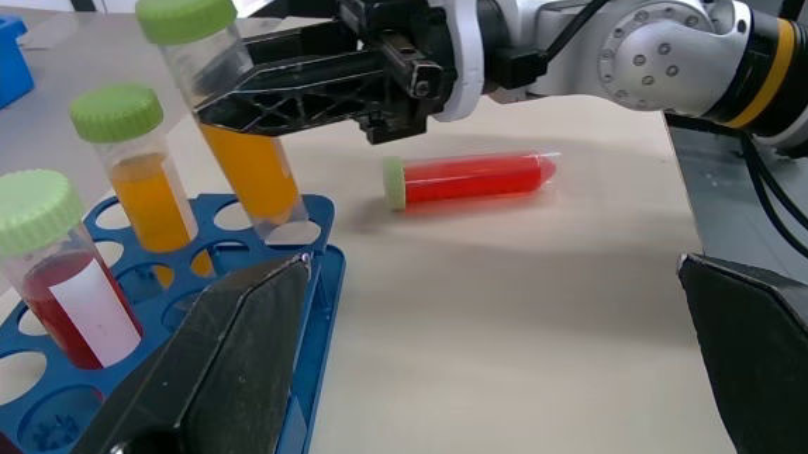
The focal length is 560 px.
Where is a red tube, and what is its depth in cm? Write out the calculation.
Pixel: (468, 177)
Endpoints: (404, 185), (554, 174)
Size in the image = √((554 - 404)² + (185 - 174)²) = 150 px
Actual size ≈ 9.6 cm
Depth = focal length × actual size / size in the image = 560 × 9.6 / 150 = 35.8 cm
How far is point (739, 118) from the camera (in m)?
0.274
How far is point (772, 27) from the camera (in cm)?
25.4
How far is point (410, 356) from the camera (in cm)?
27.1
